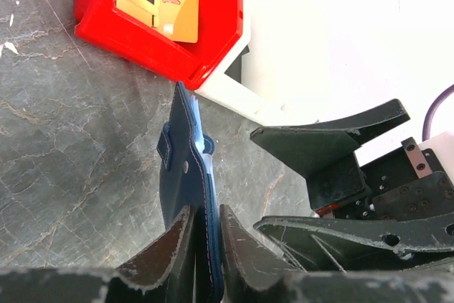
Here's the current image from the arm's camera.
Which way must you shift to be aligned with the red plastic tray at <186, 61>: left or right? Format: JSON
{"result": "left"}
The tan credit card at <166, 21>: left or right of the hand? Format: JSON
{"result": "left"}
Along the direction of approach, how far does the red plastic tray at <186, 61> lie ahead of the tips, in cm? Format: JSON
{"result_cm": 15.8}
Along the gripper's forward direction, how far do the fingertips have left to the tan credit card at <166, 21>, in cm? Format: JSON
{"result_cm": 19.8}
